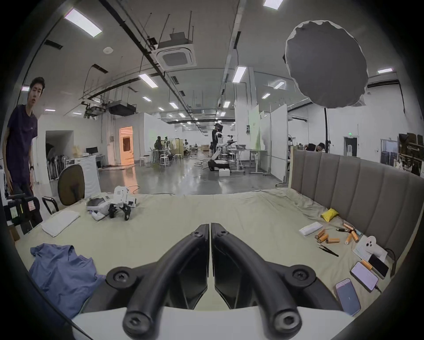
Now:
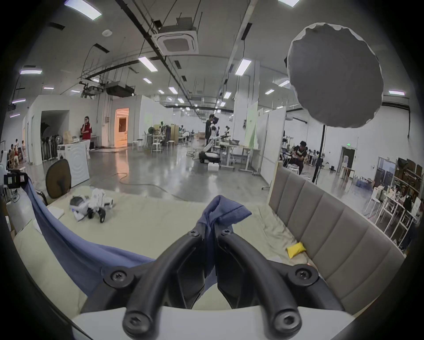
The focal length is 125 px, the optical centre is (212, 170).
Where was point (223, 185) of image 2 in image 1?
[237, 187]
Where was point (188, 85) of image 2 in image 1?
[187, 100]
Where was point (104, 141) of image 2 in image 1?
[111, 159]
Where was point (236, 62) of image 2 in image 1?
[232, 71]
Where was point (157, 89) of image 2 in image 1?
[157, 106]
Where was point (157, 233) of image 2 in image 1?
[193, 222]
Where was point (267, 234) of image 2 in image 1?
[300, 207]
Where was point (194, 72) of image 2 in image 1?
[191, 86]
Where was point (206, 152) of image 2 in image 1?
[215, 160]
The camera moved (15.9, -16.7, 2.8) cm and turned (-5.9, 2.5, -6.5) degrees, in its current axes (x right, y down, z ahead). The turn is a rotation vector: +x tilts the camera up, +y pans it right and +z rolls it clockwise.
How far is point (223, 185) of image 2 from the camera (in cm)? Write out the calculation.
In image 1: (237, 187)
Lens distortion: small
Without the rotation = (237, 187) rotated by (5.9, -2.5, 6.5) degrees = (230, 176)
Parallax in y = 176 - 185 = -9 px, too small to triangulate
Depth by eye ≈ 258.5 cm
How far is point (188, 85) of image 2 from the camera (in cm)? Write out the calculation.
In image 1: (187, 100)
Lens distortion: too large to triangulate
Depth by eye ≈ 656.8 cm
